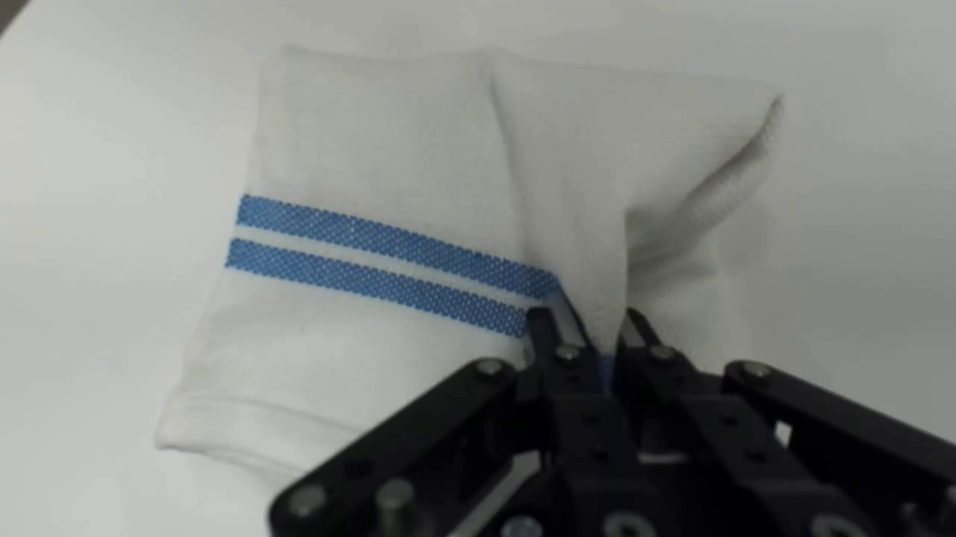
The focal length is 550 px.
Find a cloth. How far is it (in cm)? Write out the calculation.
Pixel: (459, 195)
Endpoints: (231, 244), (727, 304)
Span in the image = √((727 − 231)² + (304 − 244)²) = 500 px
Actual span ≈ 17.3 cm
Depth = focal length × actual span ÷ span in the image = 550 × 17.3 ÷ 500 = 19.0 cm
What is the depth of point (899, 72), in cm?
16.2
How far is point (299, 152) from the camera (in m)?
0.197
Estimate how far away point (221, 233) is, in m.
0.216
